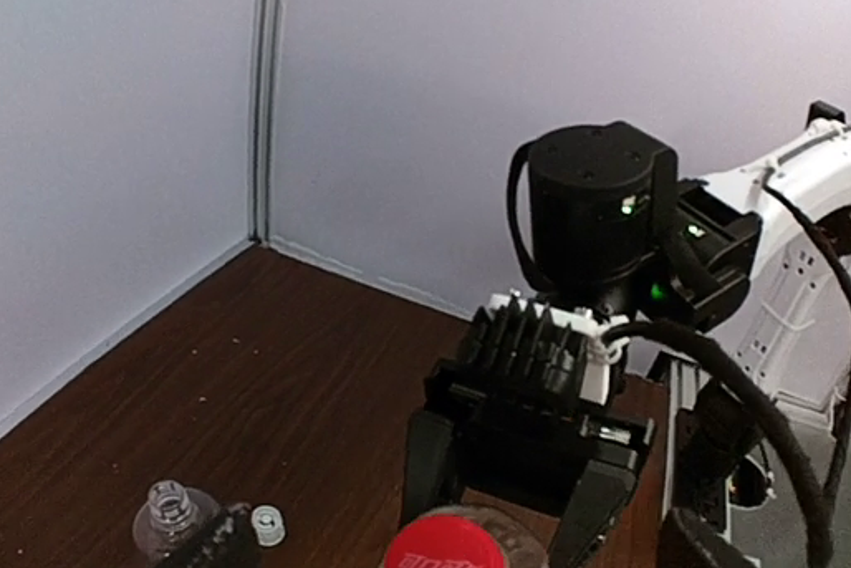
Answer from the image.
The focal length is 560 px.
**Question:** Judged from the camera's view, is the sentence 'the white cap @ <265, 519> is not on the gripper's right' true or false?
**Answer:** true

**Question:** Turning the image 90 degrees clockwise, in which half would the white cap @ <265, 519> land, bottom or top?
**Answer:** top

